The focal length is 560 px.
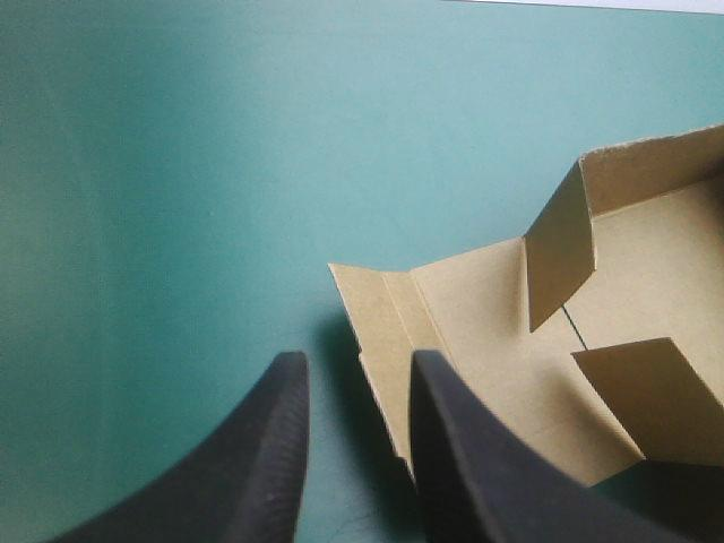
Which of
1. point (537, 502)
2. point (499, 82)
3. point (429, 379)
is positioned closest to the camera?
point (537, 502)

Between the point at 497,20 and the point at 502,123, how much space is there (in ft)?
0.409

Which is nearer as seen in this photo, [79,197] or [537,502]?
[537,502]

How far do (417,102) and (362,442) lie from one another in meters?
0.284

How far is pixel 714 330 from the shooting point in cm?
42.2

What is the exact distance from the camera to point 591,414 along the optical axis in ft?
1.231

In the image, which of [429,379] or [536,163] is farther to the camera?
[536,163]

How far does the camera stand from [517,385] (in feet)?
1.239

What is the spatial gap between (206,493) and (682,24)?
2.204 feet

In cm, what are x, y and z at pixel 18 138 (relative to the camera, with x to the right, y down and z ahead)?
(-24.6, -7.6, 41.1)

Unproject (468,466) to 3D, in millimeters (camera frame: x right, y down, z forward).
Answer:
(15, 30, 75)

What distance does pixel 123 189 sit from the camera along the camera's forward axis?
0.405m

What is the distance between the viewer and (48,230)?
384mm

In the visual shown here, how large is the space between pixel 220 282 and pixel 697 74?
495 millimetres

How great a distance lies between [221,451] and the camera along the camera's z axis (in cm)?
7.9

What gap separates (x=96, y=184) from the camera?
40.4 cm

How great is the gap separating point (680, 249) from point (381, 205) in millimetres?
235

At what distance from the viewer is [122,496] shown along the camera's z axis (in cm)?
32.1

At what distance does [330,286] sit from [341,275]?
0.074 metres

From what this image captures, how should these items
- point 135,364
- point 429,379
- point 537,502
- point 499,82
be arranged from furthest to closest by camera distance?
point 499,82
point 135,364
point 429,379
point 537,502

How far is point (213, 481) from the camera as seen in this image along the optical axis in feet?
0.234

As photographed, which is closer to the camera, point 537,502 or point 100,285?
point 537,502

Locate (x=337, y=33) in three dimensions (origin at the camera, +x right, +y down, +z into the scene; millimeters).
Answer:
(-18, -189, 505)
